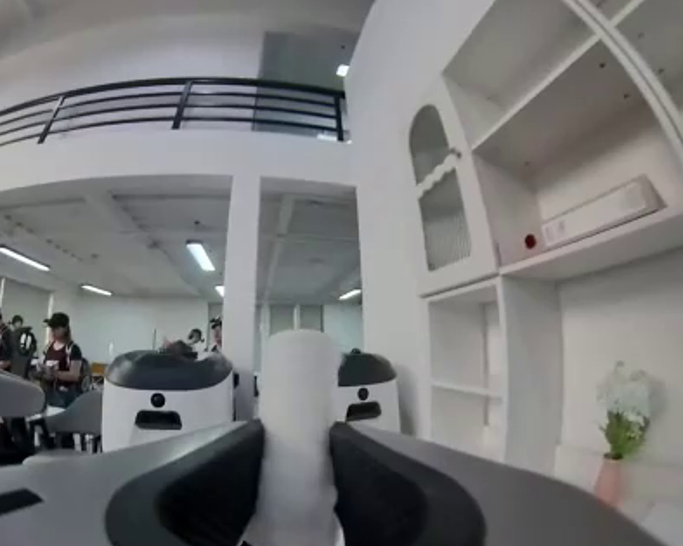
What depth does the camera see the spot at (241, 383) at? about 1.485 meters
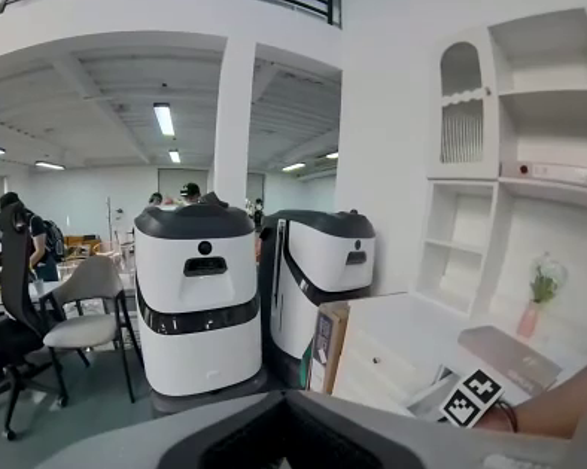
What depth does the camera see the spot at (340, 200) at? about 1.909 meters
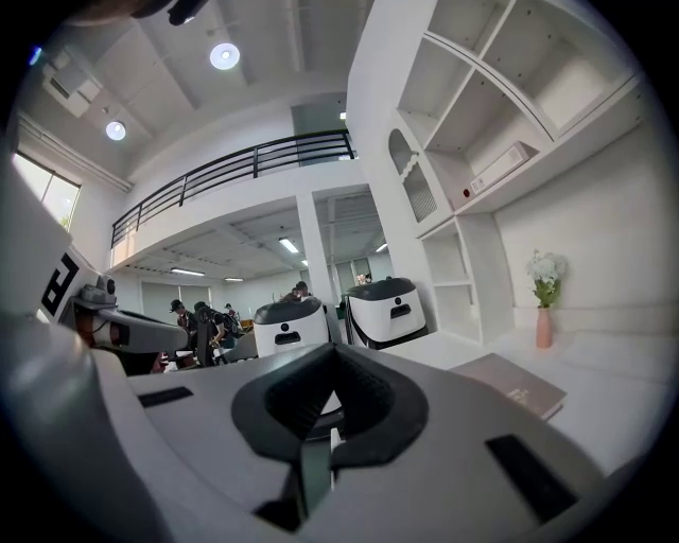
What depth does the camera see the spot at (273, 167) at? about 2.219 meters
